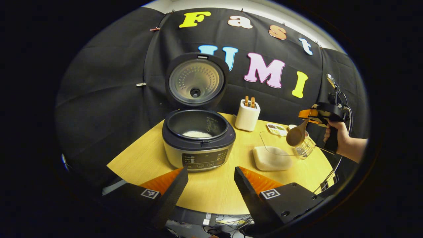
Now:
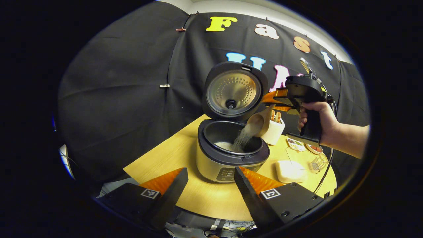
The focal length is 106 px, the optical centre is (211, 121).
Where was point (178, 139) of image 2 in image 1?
[154, 134]
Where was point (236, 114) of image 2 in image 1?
[202, 102]
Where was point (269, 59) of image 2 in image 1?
[242, 47]
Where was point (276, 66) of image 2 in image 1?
[249, 54]
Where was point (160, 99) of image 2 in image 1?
[138, 98]
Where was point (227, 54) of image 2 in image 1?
[199, 47]
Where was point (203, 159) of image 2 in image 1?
[167, 148]
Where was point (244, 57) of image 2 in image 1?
[216, 48]
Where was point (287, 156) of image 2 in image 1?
[266, 141]
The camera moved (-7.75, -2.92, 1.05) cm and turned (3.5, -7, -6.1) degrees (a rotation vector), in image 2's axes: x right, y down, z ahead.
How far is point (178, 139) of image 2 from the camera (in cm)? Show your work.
Same point in image 1: (154, 134)
Lens distortion: too large to triangulate
Estimated depth ≈ 50.4 cm
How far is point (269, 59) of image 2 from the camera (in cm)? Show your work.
Same point in image 1: (242, 47)
Lens distortion: too large to triangulate
Estimated depth ≈ 63.1 cm
